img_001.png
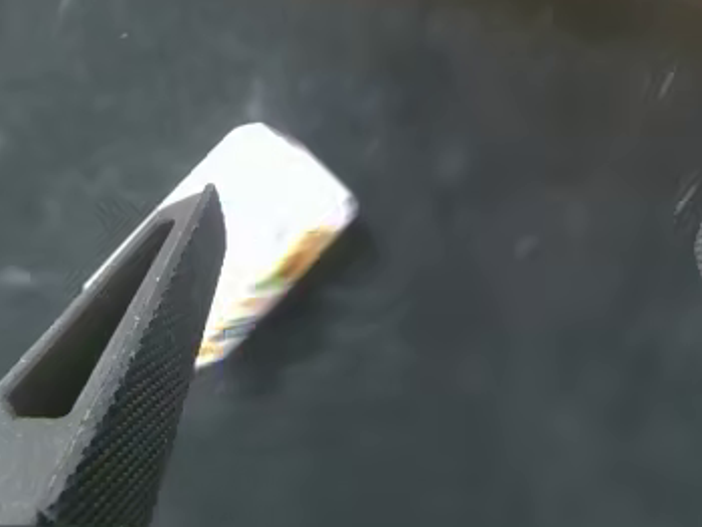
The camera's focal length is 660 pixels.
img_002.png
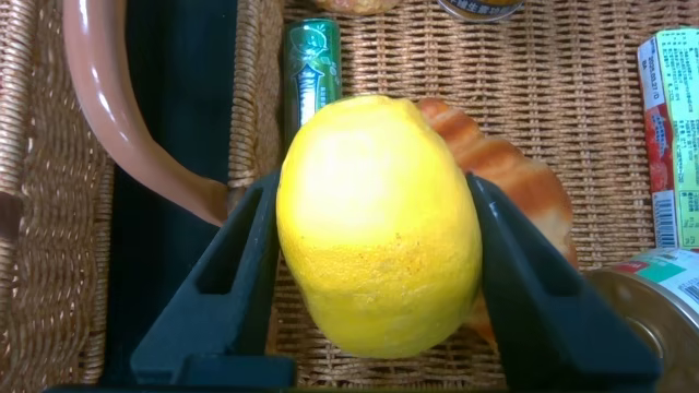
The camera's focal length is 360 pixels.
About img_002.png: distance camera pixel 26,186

around 148 mm

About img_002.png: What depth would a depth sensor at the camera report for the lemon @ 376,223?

around 95 mm

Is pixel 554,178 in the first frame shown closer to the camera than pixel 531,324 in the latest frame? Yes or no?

no

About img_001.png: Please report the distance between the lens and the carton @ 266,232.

around 223 mm

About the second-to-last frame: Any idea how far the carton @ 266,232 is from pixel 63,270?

around 107 mm

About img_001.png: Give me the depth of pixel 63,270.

around 280 mm

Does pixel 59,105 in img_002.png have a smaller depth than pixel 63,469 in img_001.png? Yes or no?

no

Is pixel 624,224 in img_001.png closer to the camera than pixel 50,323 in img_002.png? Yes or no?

no

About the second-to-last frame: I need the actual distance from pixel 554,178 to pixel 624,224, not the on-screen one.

around 29 mm

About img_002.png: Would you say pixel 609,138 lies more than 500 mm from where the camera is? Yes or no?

no

